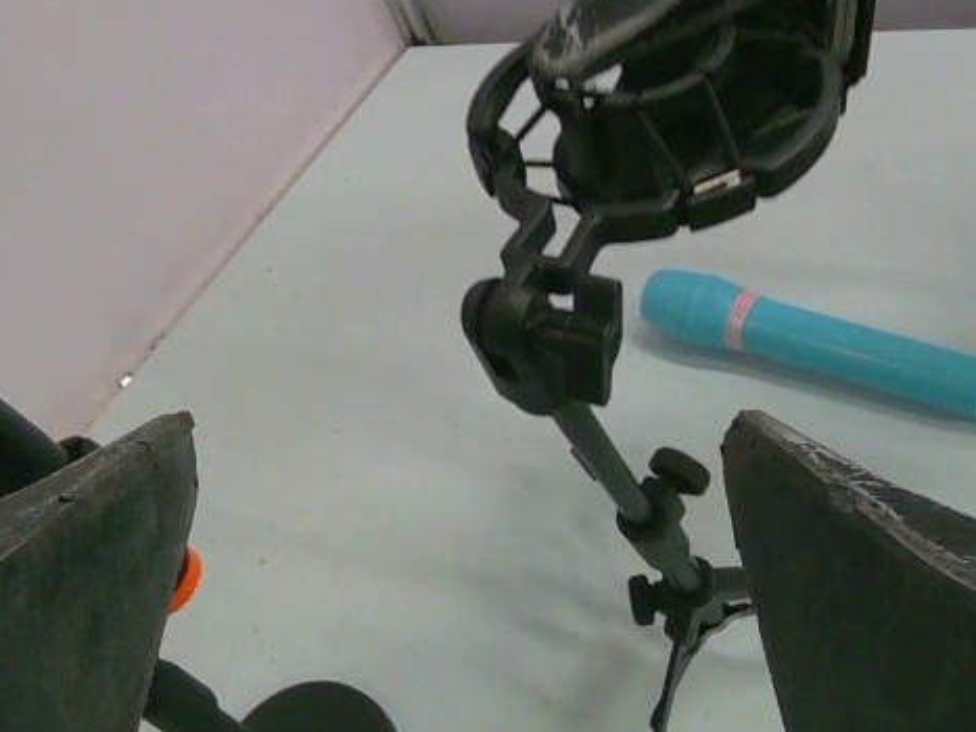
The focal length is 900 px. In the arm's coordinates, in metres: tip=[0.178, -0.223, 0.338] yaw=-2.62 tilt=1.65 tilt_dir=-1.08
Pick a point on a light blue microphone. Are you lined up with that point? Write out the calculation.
Light blue microphone: at (699, 308)
Going straight down, the gripper lands: below the picture
Error right in the picture: about 0.041 m
Error up in the picture: about 0.305 m
Picture right, in the arm's axes = (cos(yaw), sin(yaw)) = (cos(-2.62), sin(-2.62)) = (-0.867, -0.498)
Picture up, in the arm's axes = (-sin(yaw), cos(yaw)) = (0.498, -0.867)
Move = error right * picture right + error up * picture up = 0.041 * (-0.867, -0.498) + 0.305 * (0.498, -0.867) = (0.116, -0.285) m
Target = tip + move = (0.178, -0.223) + (0.116, -0.285) = (0.294, -0.508) m
Distance to move = sqrt(0.116^2 + (-0.285)^2) = 0.308 m
Lined up (within 0.02 m)? 0.308 >= 0.02, so no
